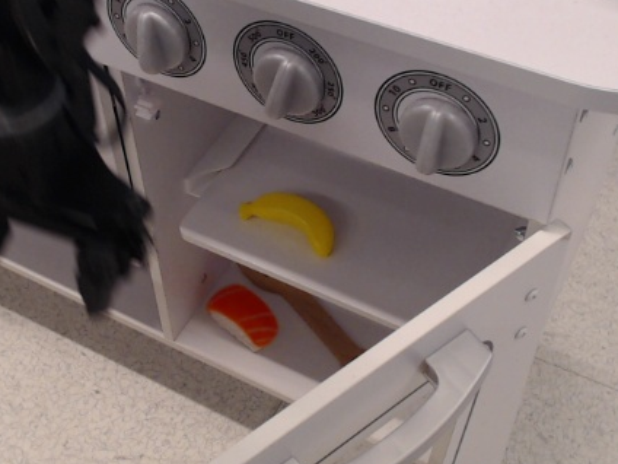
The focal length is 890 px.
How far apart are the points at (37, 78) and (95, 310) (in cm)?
11.6
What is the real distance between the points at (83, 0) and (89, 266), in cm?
10.6
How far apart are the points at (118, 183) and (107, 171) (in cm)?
0.8
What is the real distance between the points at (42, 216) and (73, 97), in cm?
5.3
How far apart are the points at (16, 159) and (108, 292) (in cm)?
7.2
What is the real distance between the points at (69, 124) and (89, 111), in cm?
1.6
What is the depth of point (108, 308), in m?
0.370
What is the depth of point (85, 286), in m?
0.358
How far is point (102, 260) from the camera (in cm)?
33.7
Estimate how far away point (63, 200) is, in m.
0.333
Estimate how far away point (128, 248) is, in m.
0.343
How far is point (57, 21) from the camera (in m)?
0.282
